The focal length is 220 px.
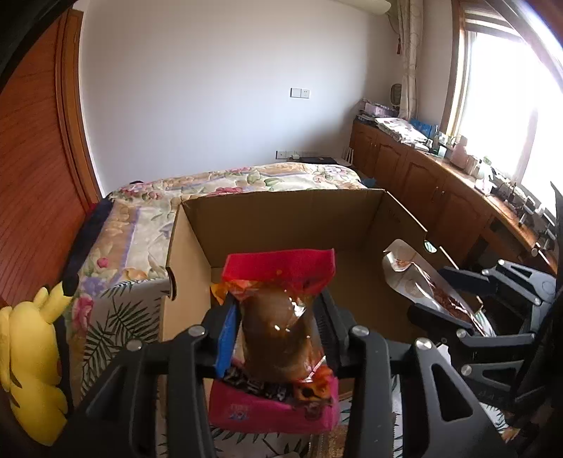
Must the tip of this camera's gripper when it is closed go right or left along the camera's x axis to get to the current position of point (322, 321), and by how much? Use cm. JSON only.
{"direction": "right", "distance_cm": 2.0}

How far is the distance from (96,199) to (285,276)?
2.196 meters

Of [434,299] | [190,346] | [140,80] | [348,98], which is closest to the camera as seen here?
[190,346]

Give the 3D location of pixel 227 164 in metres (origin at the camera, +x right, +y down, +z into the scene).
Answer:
(-0.489, -0.645, 1.900)

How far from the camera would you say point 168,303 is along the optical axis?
151 millimetres

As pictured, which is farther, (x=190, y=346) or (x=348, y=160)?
(x=348, y=160)

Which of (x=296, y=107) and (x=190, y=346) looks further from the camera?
(x=296, y=107)

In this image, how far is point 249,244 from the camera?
318mm

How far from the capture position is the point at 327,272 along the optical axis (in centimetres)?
10.9

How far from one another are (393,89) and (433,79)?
545 millimetres

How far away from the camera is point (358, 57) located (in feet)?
4.676

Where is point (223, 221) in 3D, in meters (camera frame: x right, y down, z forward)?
(-0.075, -0.016, 0.283)

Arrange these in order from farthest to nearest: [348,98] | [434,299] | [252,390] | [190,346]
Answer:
1. [348,98]
2. [434,299]
3. [252,390]
4. [190,346]

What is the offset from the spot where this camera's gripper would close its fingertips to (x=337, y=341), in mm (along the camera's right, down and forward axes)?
(22, 6, -58)

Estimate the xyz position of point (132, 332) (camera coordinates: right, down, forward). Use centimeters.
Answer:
(-20.5, 13.7, 22.6)

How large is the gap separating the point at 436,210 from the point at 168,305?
1549mm

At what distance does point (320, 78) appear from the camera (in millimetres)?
1532

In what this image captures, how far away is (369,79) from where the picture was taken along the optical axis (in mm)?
1592

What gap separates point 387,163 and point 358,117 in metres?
0.610

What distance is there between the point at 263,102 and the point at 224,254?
5.640 ft

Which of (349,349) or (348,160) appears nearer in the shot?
(349,349)

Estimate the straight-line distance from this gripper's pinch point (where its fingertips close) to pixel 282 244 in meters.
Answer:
0.204

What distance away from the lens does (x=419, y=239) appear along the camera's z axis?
25.4 centimetres

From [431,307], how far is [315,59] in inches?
79.84

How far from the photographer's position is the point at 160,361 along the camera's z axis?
0.059m

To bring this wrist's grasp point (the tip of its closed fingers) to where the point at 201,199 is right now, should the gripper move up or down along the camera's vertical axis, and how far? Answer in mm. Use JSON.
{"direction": "up", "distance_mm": 77}

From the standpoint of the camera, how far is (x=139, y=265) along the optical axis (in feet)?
1.951
